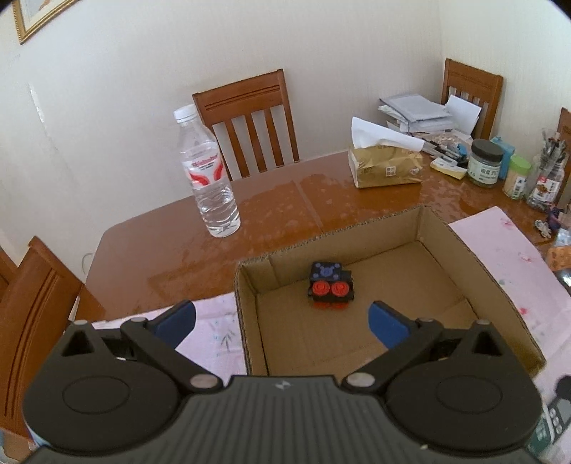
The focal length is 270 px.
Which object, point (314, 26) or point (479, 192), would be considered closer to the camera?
point (479, 192)

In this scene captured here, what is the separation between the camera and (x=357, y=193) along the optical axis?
460 millimetres

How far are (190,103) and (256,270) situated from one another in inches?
38.09

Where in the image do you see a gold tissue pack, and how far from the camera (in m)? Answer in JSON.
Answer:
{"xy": [387, 164], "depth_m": 0.427}

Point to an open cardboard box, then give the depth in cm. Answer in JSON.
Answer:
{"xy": [460, 250], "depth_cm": 24.9}

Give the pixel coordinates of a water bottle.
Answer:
(207,175)

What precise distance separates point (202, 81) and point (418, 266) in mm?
1047

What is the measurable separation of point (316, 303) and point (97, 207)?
1.319 meters

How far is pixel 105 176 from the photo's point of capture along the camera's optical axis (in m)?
1.046

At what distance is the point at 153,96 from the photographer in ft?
2.940

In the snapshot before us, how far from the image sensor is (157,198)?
1206mm

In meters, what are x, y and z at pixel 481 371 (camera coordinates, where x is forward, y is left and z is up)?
(0.052, -0.056, -0.037)

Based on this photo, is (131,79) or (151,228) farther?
(131,79)

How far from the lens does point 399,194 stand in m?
0.437

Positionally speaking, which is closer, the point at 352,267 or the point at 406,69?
the point at 352,267

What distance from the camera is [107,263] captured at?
0.458 metres

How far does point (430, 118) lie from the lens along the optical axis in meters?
0.901

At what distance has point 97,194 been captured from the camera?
108.6 cm

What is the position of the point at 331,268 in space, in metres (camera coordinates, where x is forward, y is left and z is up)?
(0.300, -0.056, -0.033)

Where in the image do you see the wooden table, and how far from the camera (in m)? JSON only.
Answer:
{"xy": [271, 203], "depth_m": 0.483}

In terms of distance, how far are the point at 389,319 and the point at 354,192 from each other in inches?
15.06
